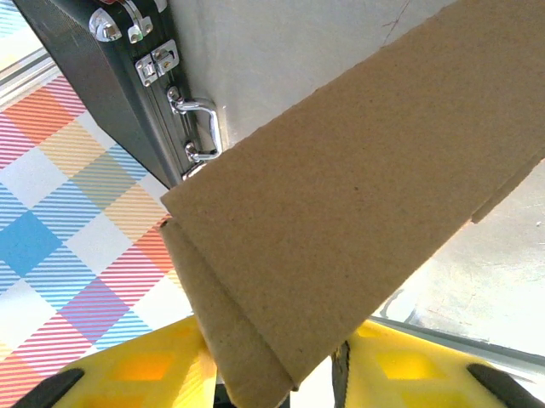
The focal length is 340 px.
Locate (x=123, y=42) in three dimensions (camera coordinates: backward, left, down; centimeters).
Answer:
(-24.9, 10.9, -12.2)

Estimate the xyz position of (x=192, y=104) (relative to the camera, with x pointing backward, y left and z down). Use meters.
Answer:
(-0.328, 0.074, -0.099)

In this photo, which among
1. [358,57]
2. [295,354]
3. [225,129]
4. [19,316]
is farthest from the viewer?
[19,316]

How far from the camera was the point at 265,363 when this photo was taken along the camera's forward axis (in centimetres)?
6.6

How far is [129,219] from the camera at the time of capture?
660 millimetres

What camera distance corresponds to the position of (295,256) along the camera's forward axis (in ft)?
0.24

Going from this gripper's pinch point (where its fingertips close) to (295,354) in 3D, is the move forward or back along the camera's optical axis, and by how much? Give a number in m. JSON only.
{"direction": "back", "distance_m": 0.028}

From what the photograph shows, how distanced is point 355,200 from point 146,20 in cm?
24.9

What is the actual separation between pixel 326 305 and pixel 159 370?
0.04 m

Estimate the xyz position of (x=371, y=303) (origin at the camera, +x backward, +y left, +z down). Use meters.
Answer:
(-0.070, -0.021, 0.020)

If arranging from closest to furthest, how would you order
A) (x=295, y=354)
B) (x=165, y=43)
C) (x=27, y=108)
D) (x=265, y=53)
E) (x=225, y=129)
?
1. (x=295, y=354)
2. (x=265, y=53)
3. (x=165, y=43)
4. (x=225, y=129)
5. (x=27, y=108)

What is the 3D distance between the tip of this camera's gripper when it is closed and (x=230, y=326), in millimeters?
28

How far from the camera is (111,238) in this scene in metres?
0.65

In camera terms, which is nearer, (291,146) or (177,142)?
(291,146)

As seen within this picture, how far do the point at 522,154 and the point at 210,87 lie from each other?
0.935 feet

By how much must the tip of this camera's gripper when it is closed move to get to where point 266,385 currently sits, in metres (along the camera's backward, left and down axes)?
(0.029, 0.002, 0.000)

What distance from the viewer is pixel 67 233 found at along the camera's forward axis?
0.62 meters

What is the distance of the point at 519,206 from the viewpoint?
174 mm

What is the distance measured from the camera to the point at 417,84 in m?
0.09

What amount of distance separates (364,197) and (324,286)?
0.02 m

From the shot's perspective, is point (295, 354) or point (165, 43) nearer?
point (295, 354)

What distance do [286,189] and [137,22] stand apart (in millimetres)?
236

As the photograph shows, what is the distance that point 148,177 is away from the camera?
683 millimetres

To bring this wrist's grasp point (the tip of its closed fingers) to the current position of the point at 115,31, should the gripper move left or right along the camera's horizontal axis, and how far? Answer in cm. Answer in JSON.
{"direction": "left", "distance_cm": 11.2}

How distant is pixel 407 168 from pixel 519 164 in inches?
1.13

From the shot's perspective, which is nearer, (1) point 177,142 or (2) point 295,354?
(2) point 295,354

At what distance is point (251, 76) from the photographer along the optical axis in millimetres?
262
